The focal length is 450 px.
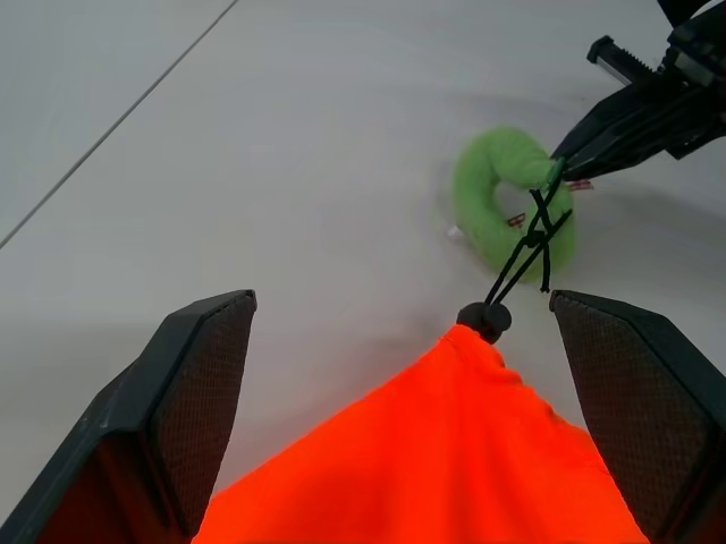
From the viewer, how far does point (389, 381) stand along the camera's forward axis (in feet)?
0.52

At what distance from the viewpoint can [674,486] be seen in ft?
0.21

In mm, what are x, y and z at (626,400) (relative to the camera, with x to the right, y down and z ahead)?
(44, 22, 75)

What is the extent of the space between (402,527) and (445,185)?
15.8cm

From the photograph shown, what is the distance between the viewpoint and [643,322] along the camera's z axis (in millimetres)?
76

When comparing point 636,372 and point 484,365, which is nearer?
point 636,372

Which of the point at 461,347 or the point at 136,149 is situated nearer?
the point at 461,347

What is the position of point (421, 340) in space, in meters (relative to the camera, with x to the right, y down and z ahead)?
(0.022, 0.026, 0.170)

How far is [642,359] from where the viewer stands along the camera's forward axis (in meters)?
0.07

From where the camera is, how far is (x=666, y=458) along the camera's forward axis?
0.212 ft

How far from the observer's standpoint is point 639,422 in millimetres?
71

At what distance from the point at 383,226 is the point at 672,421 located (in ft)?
0.50

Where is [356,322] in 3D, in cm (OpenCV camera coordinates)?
(-0.2, 1.9, 17.2)

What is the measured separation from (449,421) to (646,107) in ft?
0.52

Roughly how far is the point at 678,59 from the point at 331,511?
0.23 metres

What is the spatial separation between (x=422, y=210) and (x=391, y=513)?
0.13 metres

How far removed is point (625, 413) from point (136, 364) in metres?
0.08

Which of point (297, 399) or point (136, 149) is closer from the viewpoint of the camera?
point (297, 399)

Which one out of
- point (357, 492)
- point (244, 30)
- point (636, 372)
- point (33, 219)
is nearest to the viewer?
point (636, 372)

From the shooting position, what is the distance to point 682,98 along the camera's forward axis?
188 mm

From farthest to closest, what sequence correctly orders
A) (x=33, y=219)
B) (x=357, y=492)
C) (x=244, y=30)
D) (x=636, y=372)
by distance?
(x=244, y=30), (x=33, y=219), (x=357, y=492), (x=636, y=372)

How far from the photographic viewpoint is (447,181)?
0.757 feet

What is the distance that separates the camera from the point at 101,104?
0.766 ft
